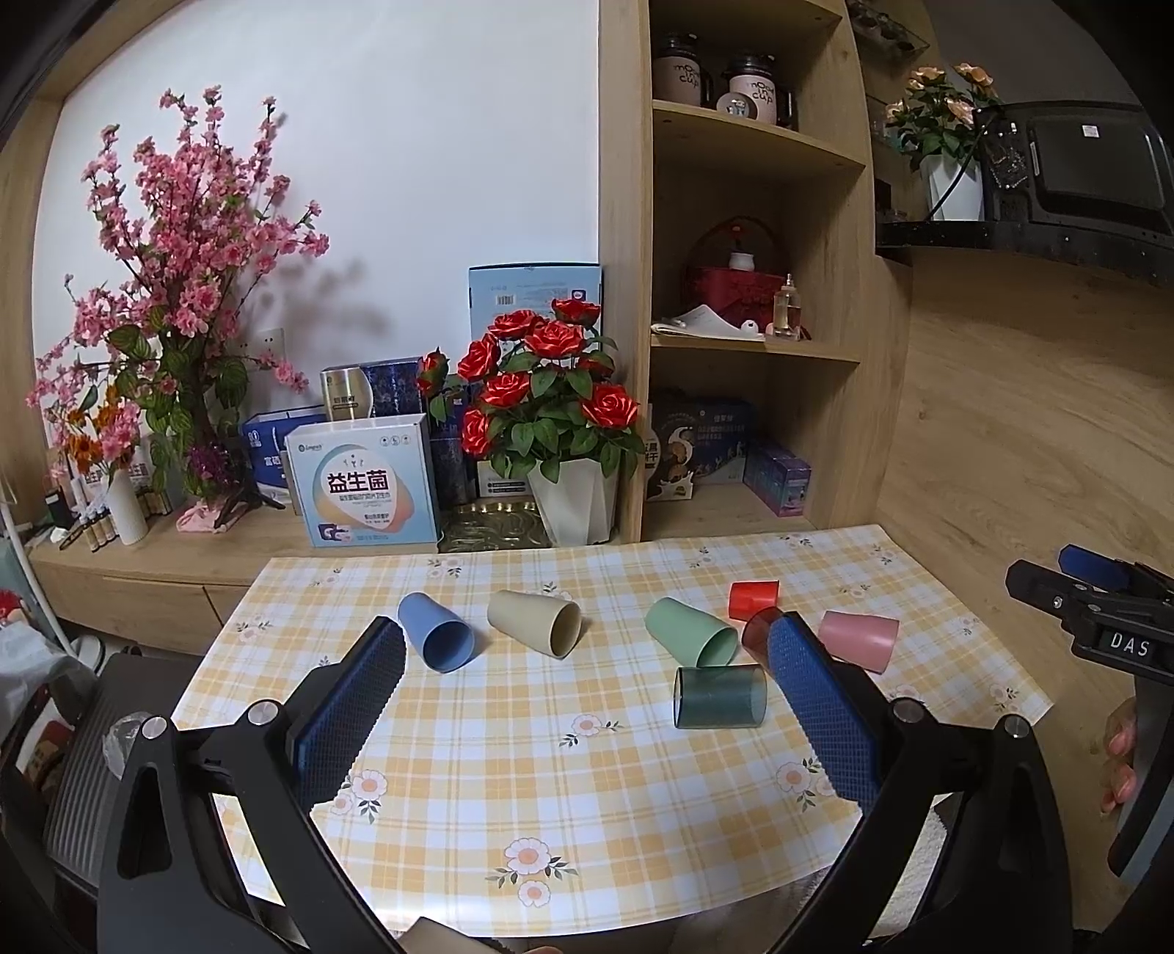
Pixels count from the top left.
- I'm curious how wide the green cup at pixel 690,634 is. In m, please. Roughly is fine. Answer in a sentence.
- To grasp the green cup at pixel 690,634, the gripper must open about 0.06 metres.
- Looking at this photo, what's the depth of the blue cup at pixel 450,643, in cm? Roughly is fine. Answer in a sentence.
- The depth of the blue cup at pixel 450,643 is 52 centimetres.
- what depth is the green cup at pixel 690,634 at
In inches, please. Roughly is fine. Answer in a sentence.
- The depth of the green cup at pixel 690,634 is 19 inches.
